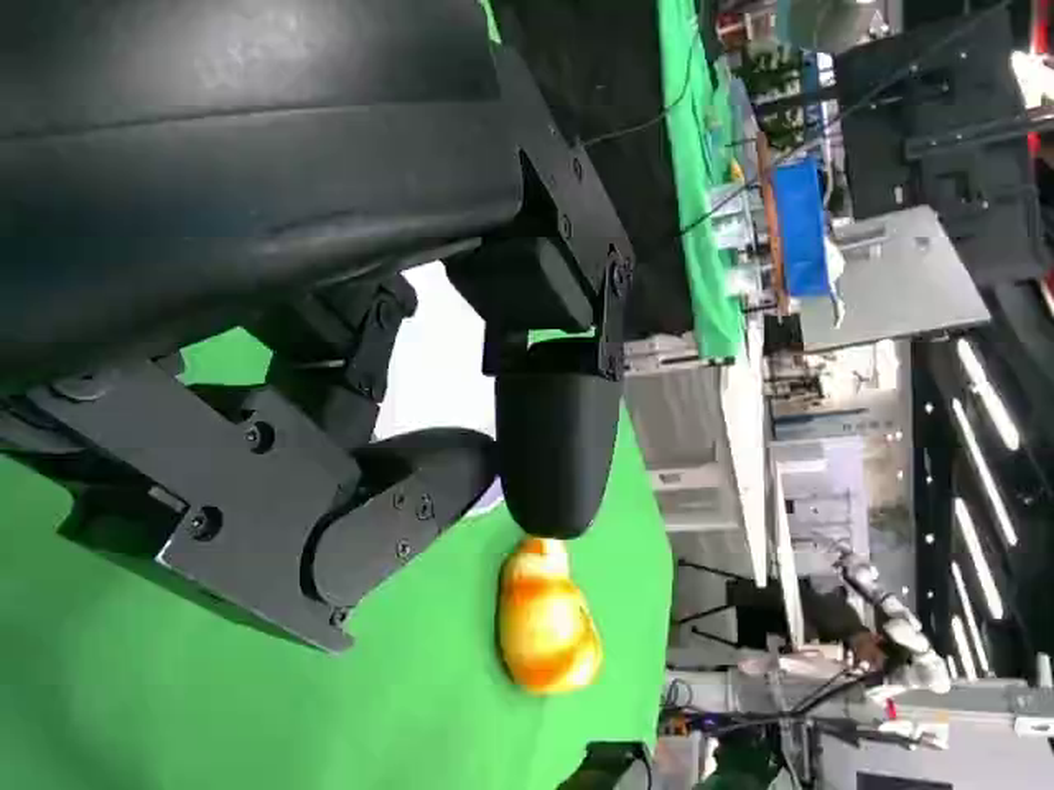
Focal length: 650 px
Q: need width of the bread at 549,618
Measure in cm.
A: 6 cm
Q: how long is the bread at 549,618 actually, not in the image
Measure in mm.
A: 90 mm
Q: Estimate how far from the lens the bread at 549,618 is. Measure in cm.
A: 38 cm
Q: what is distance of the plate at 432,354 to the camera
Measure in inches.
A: 14 in
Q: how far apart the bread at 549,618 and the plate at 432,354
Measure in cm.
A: 17 cm
